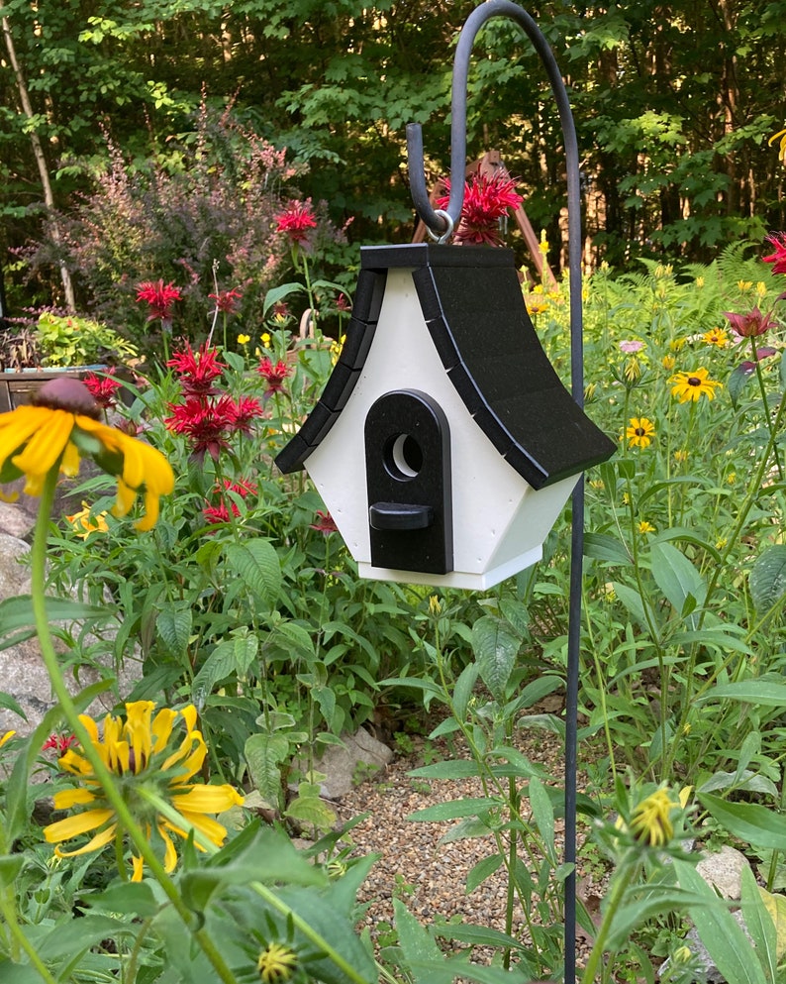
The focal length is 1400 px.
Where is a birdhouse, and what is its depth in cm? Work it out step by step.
Position in the image: (442, 421)
Edges: (434, 246), (451, 585)
Span in pixels = sqrt((451 - 434)^2 + (585 - 246)^2) = 339 px
Physical span: about 26.3 cm
Depth = focal length * physical span / span in pixels = 1400 * 26.3 / 339 = 108.6 cm
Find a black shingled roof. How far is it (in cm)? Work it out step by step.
Position in the image: (469, 359)
Edges: (356, 290), (612, 451)
Span in pixels = sqrt((612 - 356)^2 + (451 - 290)^2) = 302 px
Physical span: about 23.4 cm
Depth = focal length * physical span / span in pixels = 1400 * 23.4 / 302 = 108.5 cm
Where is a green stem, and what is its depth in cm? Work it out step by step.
Position in the image: (765, 405)
Edges: (751, 335), (781, 481)
Span in pixels = sqrt((781 - 751)^2 + (481 - 335)^2) = 149 px
Physical span: about 13.9 cm
Depth = focal length * physical span / span in pixels = 1400 * 13.9 / 149 = 130.6 cm
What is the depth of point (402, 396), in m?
1.083
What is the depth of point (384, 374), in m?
1.110
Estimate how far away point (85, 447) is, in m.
0.757
